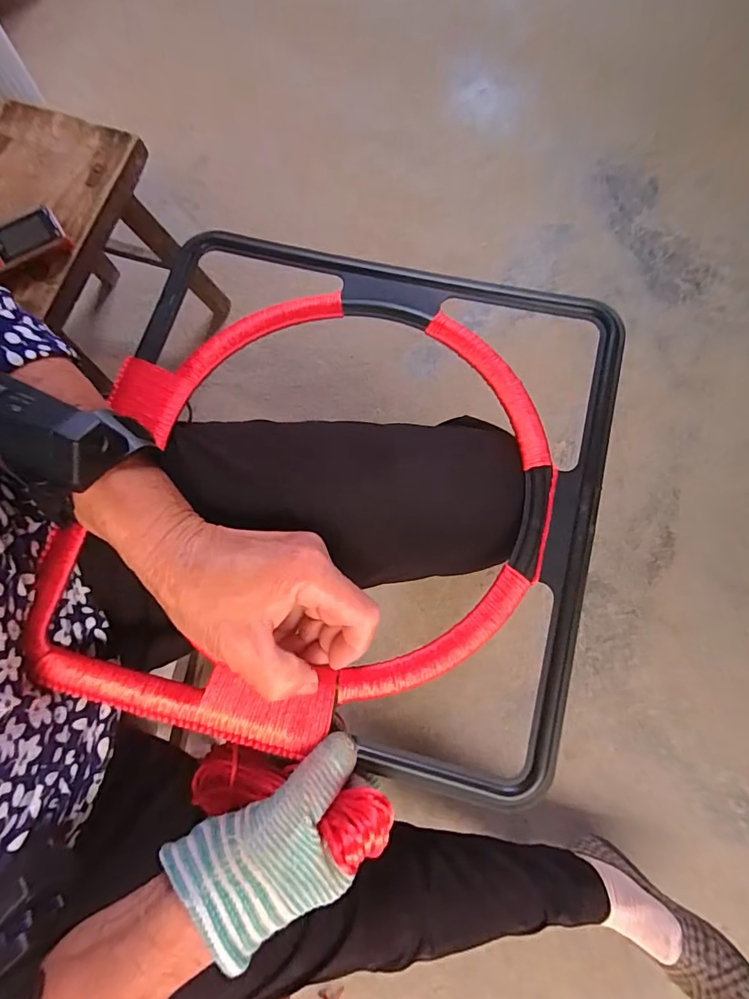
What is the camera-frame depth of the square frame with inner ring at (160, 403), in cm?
30.1
